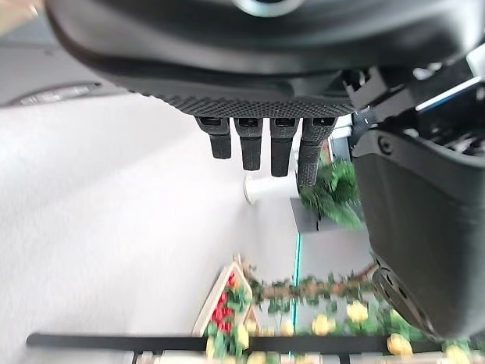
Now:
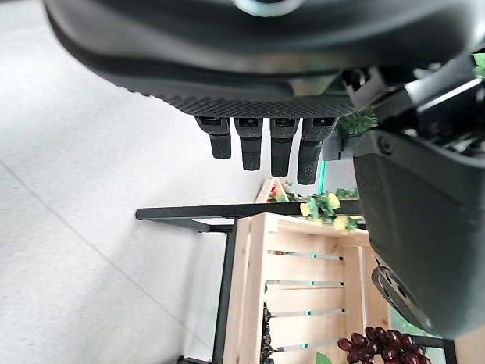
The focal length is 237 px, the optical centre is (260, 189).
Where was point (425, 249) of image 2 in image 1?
on the gripper
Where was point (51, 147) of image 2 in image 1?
out of view
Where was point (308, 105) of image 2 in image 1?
on the gripper
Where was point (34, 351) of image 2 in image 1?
out of view
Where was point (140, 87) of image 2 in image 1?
on the gripper
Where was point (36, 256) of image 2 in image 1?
out of view
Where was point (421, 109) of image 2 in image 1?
on the gripper
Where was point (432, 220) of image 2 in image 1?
on the gripper
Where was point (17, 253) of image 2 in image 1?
out of view
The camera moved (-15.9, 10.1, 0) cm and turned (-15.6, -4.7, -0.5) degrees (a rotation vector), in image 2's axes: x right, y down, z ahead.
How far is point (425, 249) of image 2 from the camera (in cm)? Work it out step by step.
Match in image 1: it moves with the camera, so can't triangulate
Estimated depth: about 6.4 cm
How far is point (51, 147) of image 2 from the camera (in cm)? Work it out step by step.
Match in image 1: out of view, so can't triangulate
Estimated depth: about 47.0 cm
